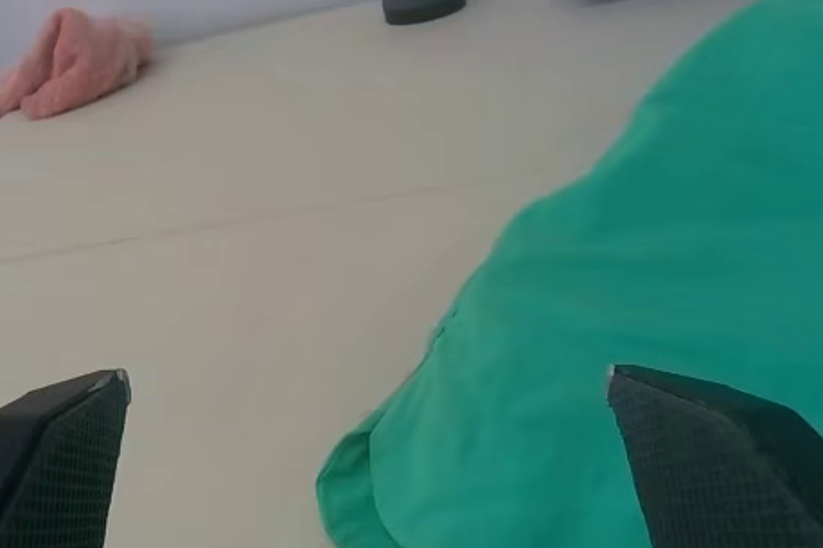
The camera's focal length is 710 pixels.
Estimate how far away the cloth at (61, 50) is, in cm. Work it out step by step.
Real span: about 7.3 cm
Edge pixels: (49, 18), (83, 103)
Apparent span = sqrt((83 - 49)^2 + (103 - 18)^2) = 92 px
Depth = focal length * real span / apparent span = 710 * 7.3 / 92 = 56.3 cm
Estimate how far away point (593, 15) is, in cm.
43.5
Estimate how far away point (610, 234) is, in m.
0.208
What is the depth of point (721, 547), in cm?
7.4
